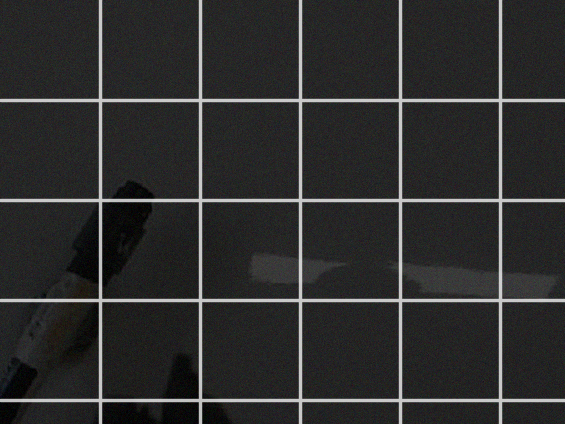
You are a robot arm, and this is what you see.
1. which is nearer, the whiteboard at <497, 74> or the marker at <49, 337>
The marker.
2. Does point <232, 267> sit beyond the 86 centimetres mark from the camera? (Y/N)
N.
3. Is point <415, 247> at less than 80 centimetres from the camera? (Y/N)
Y.
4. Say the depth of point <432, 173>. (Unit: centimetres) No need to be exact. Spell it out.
Thirty-eight centimetres.
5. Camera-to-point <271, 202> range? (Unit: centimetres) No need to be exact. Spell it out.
Thirty-seven centimetres.
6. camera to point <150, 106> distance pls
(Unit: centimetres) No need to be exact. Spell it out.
Thirty-seven centimetres.
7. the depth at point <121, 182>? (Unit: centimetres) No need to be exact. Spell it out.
Thirty-seven centimetres.
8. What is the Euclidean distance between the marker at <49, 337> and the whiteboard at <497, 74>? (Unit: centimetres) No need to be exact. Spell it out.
Twenty-one centimetres.
